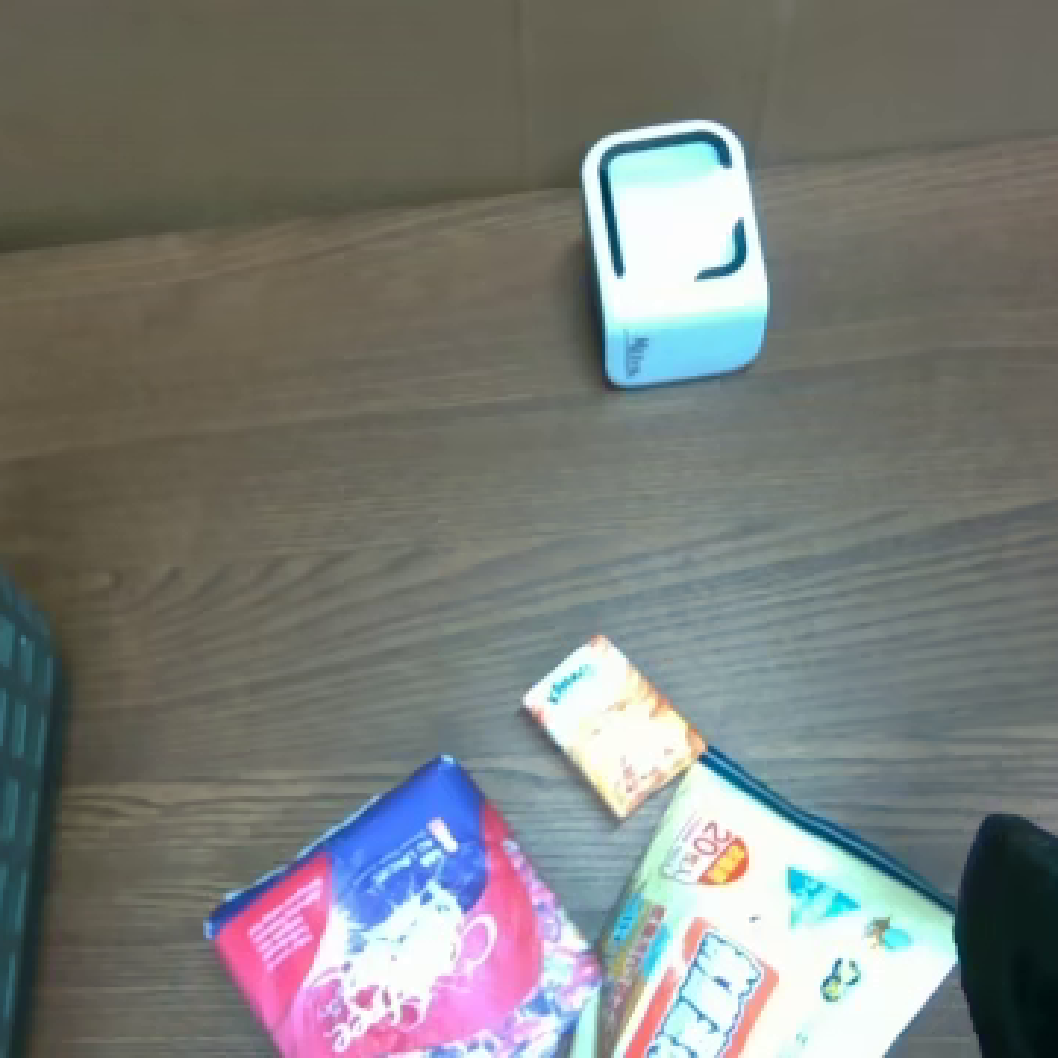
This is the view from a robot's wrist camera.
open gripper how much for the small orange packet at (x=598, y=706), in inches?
The width across the small orange packet at (x=598, y=706) works out to 2.1in.
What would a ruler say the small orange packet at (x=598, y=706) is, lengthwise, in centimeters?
At full length, the small orange packet at (x=598, y=706) measures close to 7.4cm.
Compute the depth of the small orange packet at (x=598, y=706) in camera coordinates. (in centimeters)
The small orange packet at (x=598, y=706) lies at roughly 46.1cm from the camera.
